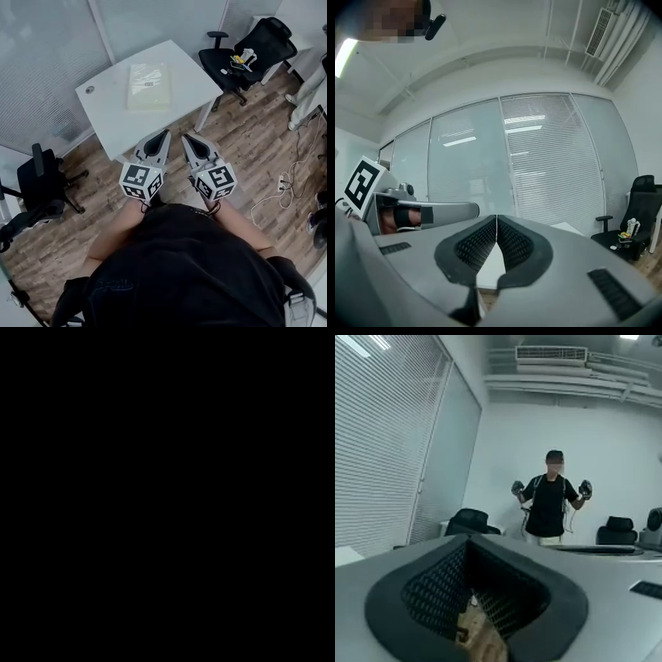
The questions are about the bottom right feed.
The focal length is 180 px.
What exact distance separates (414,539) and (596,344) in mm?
3176

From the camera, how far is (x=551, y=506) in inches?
73.94

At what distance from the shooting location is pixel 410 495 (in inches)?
51.07

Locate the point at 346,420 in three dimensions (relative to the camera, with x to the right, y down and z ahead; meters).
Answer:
(-0.721, -0.338, 0.622)

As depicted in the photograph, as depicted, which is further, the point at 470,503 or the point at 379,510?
the point at 470,503

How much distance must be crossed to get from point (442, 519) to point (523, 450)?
133.5 centimetres

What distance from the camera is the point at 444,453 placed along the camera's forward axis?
161.3 centimetres

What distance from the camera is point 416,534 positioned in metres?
1.484

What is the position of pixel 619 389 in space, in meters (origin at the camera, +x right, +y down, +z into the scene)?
(1.599, -1.249, 1.881)

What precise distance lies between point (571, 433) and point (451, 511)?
185.8 cm

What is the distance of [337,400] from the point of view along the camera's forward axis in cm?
54.0

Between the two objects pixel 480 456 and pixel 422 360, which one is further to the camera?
pixel 480 456

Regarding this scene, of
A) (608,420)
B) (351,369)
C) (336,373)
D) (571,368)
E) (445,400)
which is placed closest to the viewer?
(336,373)

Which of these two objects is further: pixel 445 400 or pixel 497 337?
pixel 497 337

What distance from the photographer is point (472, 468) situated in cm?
235.6

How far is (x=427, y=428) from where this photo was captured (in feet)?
4.176

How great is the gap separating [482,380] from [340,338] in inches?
75.81

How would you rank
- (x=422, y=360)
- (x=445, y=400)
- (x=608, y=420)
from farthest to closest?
(x=608, y=420) → (x=445, y=400) → (x=422, y=360)

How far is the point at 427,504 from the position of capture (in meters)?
1.541

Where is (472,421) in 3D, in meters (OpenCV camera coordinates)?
(-0.309, -0.934, 2.057)

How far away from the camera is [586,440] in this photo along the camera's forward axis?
2.330 m

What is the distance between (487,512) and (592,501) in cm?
134.6

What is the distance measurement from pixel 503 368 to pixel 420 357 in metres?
1.703
